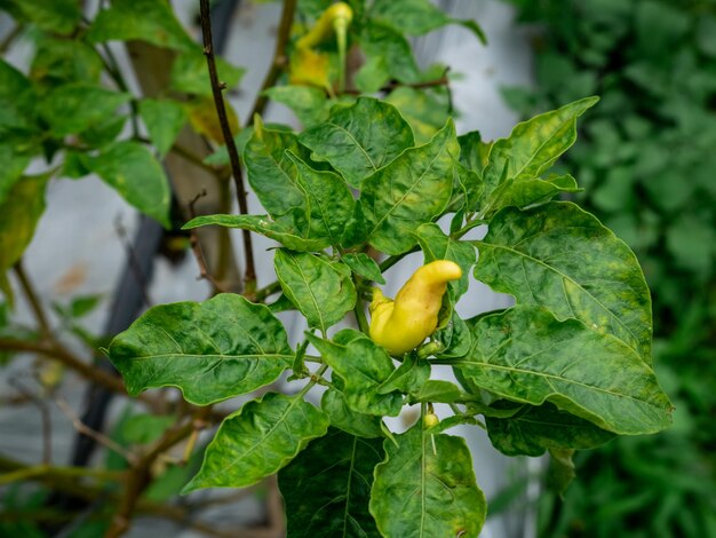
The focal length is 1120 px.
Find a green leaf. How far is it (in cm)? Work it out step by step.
Pixel: (566, 370)
Edge pixels: (472, 333), (669, 409)
Size in pixels = sqrt((669 - 472)^2 + (409 - 333)^2) = 211 px
Actual size: about 7.3 cm
Depth = focal length * actual size / size in pixels = 1120 * 7.3 / 211 = 38.7 cm
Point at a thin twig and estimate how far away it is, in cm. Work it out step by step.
Pixel: (199, 251)
Edge pixels: (191, 199), (214, 292)
Size in pixels = sqrt((214 - 191)^2 + (292 - 199)^2) = 96 px
Actual size: about 4.2 cm
Depth = focal length * actual size / size in pixels = 1120 * 4.2 / 96 = 49.0 cm
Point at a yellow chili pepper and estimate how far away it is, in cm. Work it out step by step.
Pixel: (411, 308)
Edge pixels: (380, 345), (452, 262)
Size in pixels = sqrt((452 - 380)^2 + (345 - 262)^2) = 110 px
Actual size: about 3.8 cm
Depth = focal length * actual size / size in pixels = 1120 * 3.8 / 110 = 38.7 cm
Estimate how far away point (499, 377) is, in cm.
39.7
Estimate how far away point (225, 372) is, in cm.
40.4
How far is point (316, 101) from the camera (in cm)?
54.1
